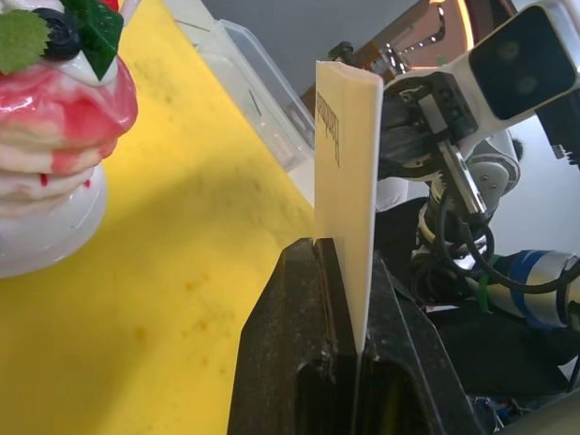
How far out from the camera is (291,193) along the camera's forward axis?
1.198 ft

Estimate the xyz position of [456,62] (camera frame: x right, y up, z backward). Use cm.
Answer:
(9.0, 8.4, -19.6)

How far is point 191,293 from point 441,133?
153 mm

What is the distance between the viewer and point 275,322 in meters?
0.06

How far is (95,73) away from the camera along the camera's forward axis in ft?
0.37

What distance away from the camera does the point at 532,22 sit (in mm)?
163

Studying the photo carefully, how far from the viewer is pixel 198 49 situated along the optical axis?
0.38m

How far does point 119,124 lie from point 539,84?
0.612 ft

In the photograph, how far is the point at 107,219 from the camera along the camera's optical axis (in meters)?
0.17

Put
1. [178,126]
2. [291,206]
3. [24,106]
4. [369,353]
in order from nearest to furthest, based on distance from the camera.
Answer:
[369,353] → [24,106] → [178,126] → [291,206]

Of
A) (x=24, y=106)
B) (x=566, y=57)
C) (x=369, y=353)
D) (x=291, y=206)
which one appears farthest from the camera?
(x=291, y=206)

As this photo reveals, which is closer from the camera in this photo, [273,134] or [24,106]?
[24,106]

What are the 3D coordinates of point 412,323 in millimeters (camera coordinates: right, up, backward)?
(22, -19, -65)

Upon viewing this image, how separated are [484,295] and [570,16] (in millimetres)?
261

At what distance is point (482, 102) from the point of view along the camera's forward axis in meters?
0.19

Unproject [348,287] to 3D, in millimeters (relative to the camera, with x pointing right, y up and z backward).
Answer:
(10, -12, -65)

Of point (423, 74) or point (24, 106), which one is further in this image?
point (423, 74)

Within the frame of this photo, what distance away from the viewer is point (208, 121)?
1.001ft

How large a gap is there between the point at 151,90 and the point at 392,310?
25.0cm

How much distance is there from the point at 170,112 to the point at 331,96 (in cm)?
21.1

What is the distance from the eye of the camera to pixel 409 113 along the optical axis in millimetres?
188

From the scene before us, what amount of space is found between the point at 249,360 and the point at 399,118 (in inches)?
6.39

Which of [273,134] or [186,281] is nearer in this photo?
[186,281]
